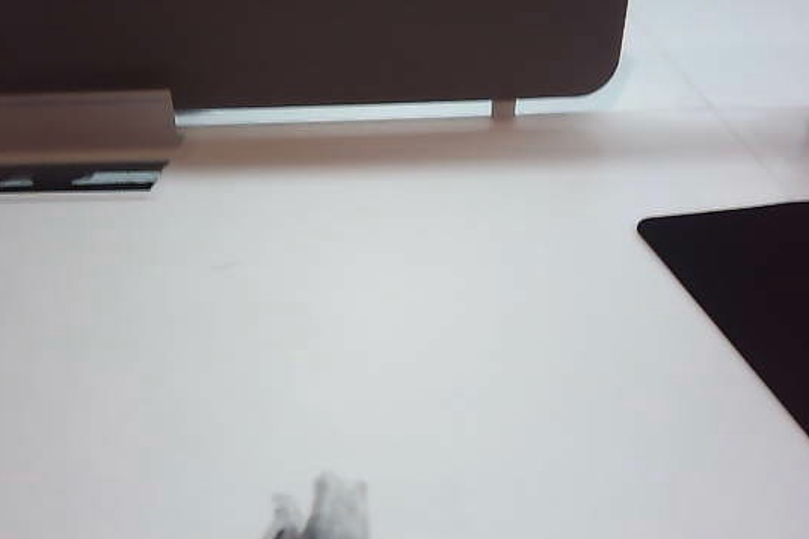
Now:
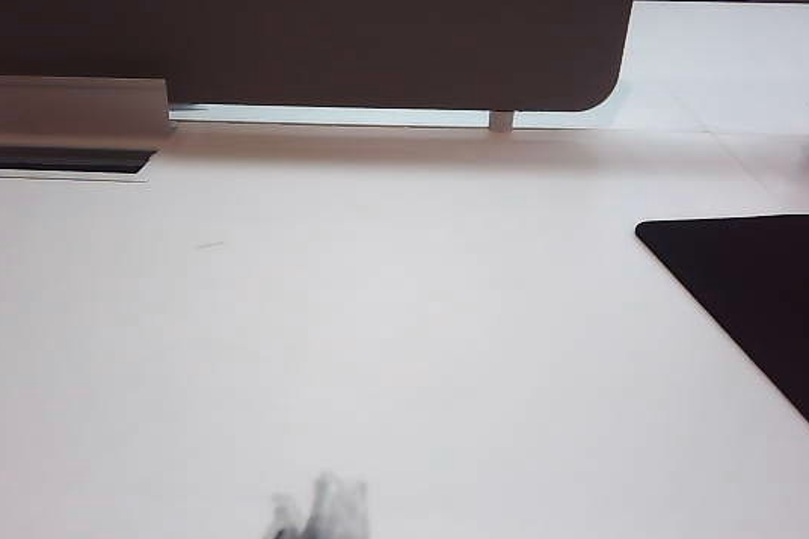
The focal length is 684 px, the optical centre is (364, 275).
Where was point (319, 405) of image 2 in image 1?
[337, 430]
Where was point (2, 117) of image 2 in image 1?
[14, 136]
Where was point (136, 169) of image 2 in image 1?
[149, 185]
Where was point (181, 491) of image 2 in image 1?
[215, 524]
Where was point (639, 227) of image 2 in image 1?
[640, 224]
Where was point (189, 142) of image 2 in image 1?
[198, 150]
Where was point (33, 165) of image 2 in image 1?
[49, 185]
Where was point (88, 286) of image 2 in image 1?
[113, 315]
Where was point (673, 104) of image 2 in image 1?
[676, 79]
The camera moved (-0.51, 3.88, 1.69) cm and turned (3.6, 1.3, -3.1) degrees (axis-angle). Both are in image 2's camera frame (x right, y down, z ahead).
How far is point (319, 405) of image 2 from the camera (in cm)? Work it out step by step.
Match in image 1: (337, 430)
Lens distortion: small
Corrected for the turn = (337, 430) rotated by (-3.6, -1.3, 3.1) degrees = (311, 474)
Disparity in y = 474 − 405 = 69 px
Pixels from centre = 474 − 275 = 199 px
Depth = (focal length × move down − pixels from centre × move ahead) / disparity = (684 × 3.88 − 199 × 1.69) / 69 = (2653.92 − 336.31) / 69 = 2317.61 / 69 = 33.6 cm
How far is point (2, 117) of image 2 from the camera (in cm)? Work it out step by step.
Match in image 1: (14, 136)
Lens distortion: small
Corrected for the turn = (14, 136) rotated by (-3.6, -1.3, 3.1) degrees = (5, 160)
Disparity in y = 160 − 117 = 43 px
Pixels from centre = 160 − 275 = -115 px
Depth = (focal length × move down − pixels from centre × move ahead) / disparity = (684 × 3.88 − (-115) × 1.69) / 43 = (2653.92 − (-194.35)) / 43 = 2848.27 / 43 = 66.2 cm
